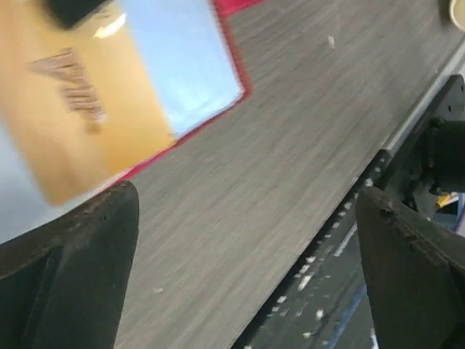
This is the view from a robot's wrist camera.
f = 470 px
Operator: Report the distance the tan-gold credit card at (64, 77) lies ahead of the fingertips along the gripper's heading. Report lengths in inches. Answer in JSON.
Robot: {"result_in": 1.7}
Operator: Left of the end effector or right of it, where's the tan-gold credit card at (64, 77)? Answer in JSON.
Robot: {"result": "left"}
